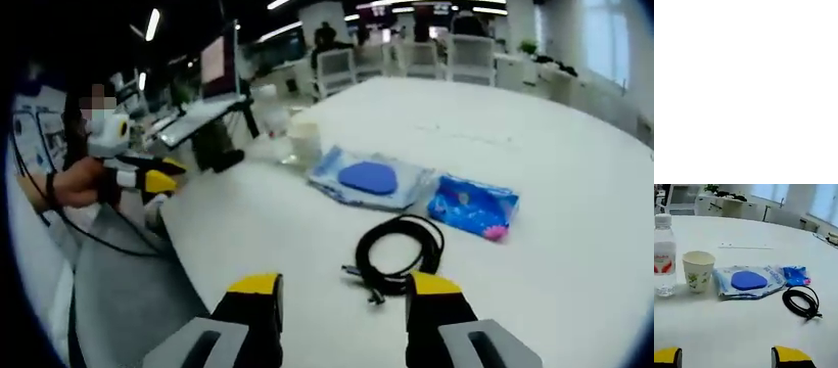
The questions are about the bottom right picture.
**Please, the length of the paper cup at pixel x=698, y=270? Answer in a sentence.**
From one end to the other, the paper cup at pixel x=698, y=270 is roughly 3.9 inches.

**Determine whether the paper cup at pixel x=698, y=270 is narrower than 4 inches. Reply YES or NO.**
YES

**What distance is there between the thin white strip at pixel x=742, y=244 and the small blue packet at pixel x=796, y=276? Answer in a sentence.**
Measured point to point, the thin white strip at pixel x=742, y=244 and the small blue packet at pixel x=796, y=276 are 11.4 inches apart.

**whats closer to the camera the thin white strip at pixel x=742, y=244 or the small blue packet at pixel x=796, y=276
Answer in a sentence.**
When the thin white strip at pixel x=742, y=244 and the small blue packet at pixel x=796, y=276 are compared by distance to the camera, the closer is the small blue packet.

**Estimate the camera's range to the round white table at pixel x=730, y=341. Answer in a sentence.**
The camera is separated from the round white table at pixel x=730, y=341 by 10.2 inches.

